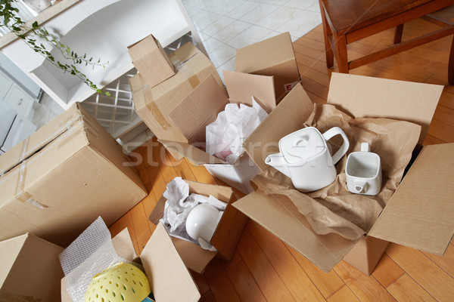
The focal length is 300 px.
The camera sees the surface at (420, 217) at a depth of 58.9cm.
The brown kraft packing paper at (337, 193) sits 80.0cm from the camera.
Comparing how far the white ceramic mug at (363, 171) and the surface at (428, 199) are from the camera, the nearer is the surface at (428, 199).
